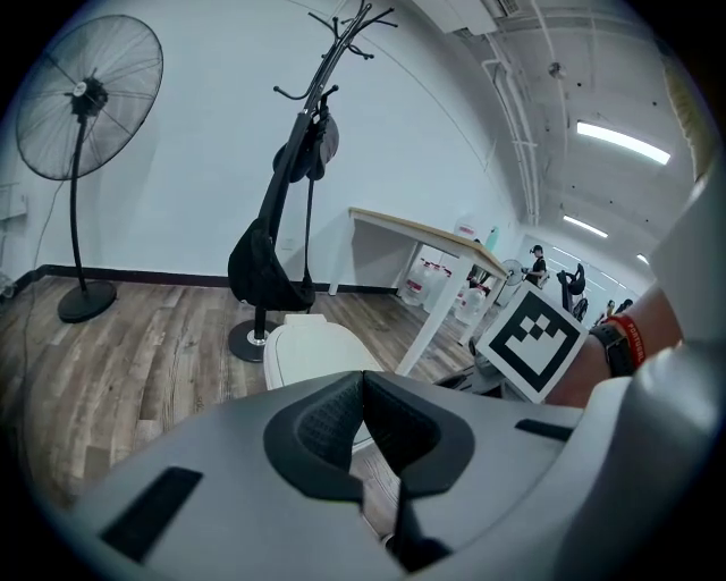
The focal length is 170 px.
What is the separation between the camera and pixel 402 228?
2.957ft

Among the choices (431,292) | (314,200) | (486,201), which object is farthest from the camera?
(486,201)

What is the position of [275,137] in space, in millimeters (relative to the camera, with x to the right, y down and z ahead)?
(-550, -934, 815)

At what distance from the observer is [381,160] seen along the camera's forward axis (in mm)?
1263

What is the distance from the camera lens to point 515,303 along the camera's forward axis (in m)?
0.10

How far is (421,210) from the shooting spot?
176.0 centimetres

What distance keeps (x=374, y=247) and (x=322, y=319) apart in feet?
4.29

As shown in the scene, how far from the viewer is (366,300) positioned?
1.73 m

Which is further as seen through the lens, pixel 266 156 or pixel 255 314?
pixel 266 156

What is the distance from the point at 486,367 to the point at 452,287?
0.66 m

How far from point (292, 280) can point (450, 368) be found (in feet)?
4.64

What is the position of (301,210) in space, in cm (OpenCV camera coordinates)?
(-43.9, -54.2, 113.7)

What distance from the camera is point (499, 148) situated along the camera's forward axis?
6.826ft

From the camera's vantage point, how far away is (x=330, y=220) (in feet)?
4.25

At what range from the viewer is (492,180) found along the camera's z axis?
236.0cm

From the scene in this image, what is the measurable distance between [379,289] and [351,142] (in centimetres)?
146.1

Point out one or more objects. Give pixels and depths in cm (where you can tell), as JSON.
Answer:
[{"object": "floor fan", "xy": [83, 101]}, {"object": "white desk", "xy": [431, 241], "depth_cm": 76.5}, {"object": "black bag", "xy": [275, 260], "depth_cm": 48.8}]

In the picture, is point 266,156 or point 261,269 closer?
point 261,269
